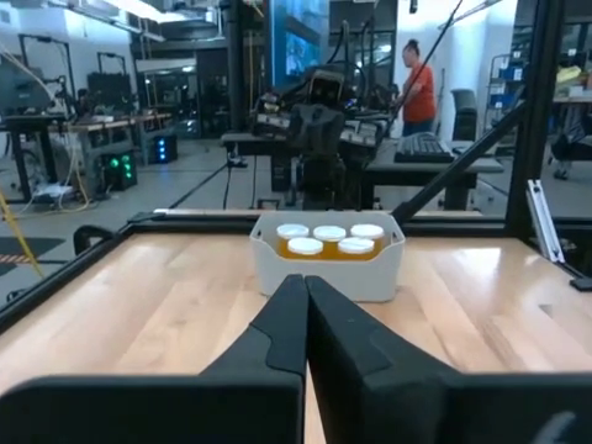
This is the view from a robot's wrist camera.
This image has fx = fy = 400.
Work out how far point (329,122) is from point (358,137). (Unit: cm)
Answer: Close to 5.6 cm.
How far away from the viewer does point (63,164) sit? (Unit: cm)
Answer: It's about 431.4 cm away.
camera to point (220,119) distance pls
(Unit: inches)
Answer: I'd say 219.0 in.
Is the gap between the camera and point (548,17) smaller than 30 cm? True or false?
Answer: False
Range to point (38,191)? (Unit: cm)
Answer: Around 407.2 cm.
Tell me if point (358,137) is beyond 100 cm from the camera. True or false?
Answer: False
